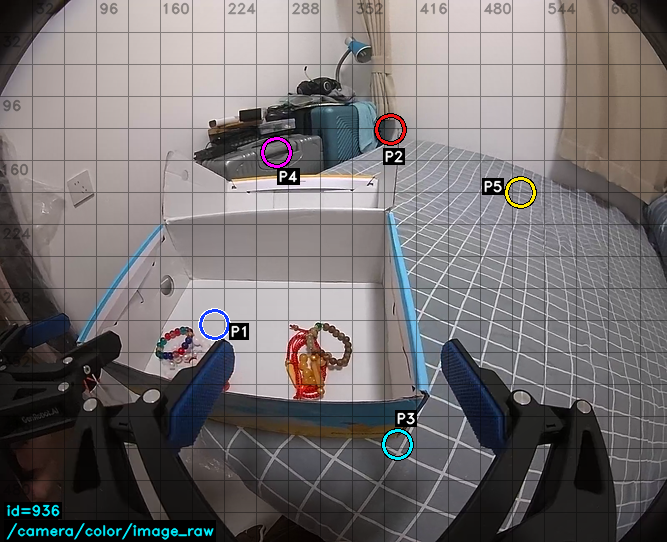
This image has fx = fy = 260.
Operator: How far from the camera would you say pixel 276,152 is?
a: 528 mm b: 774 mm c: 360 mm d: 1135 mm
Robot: b
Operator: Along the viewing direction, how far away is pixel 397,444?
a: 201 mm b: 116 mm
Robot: a
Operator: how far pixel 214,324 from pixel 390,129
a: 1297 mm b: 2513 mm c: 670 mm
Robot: a
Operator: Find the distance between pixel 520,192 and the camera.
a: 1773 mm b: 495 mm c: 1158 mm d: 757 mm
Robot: d
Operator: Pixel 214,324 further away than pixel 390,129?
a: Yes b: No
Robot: b
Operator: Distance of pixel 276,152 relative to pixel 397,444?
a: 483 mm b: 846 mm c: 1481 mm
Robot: b
